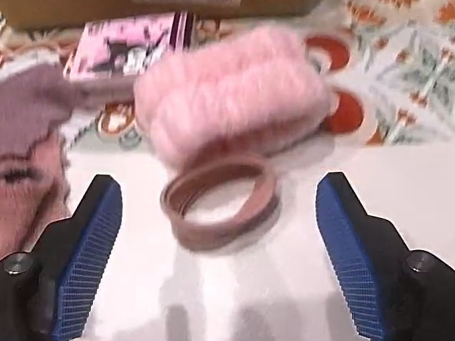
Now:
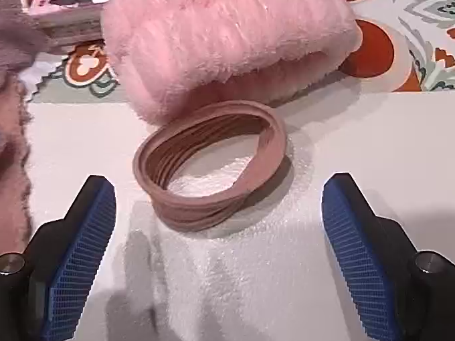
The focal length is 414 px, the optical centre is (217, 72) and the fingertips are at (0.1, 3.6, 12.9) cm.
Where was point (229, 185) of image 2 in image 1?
[232, 214]
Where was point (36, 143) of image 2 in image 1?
[74, 183]
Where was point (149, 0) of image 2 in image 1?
[173, 77]
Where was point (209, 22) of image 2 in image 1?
[218, 95]
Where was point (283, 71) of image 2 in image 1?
[274, 130]
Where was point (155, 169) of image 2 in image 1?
[176, 203]
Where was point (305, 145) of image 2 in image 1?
[290, 187]
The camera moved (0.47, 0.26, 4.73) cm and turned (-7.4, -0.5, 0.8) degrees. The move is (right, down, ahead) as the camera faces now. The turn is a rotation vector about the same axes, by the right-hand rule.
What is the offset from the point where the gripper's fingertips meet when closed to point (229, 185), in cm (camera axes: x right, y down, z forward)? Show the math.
Match in image 1: (232, 214)
Lens distortion: too large to triangulate
Estimated depth: about 14.3 cm
Right of the camera = (x - centre x) * depth / focal length = (229 - 217) * 14.3 / 414 = 0.4 cm
Down from the camera = (y - centre y) * depth / focal length = (185 - 72) * 14.3 / 414 = 3.9 cm
Offset = (right, down, depth) - fingertips = (0.4, 3.9, 14.3) - (0.1, 3.6, 12.9) = (0.3, 0.3, 1.4) cm
Between the fingers? maybe
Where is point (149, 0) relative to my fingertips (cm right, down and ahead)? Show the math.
Match in image 1: (173, 77)
Lens distortion: small
With the camera's turn undone = (173, 77) rotated by (7.4, 0.5, -0.8) degrees = (176, 24)
Shift in x = 176 - 149 = 27 px
Pixels from centre = 176 - 217 = -41 px
Depth = (focal length * move right - pixels from centre * move ahead) / shift = (414 * 0.47 - (-41) * 4.73) / 27 = (194.58 - (-193.93)) / 27 = 388.51 / 27 = 14.4 cm
Right of the camera = (x - centre x) * depth / focal length = (149 - 217) * 14.4 / 414 = -2.4 cm
Down from the camera = (y - centre y) * depth / focal length = (0 - 72) * 14.4 / 414 = -2.5 cm
Offset = (right, down, depth) - fingertips = (-2.4, -2.5, 14.4) - (0.1, 3.6, 12.9) = (-2.5, -6.1, 1.5) cm
Between the fingers? no
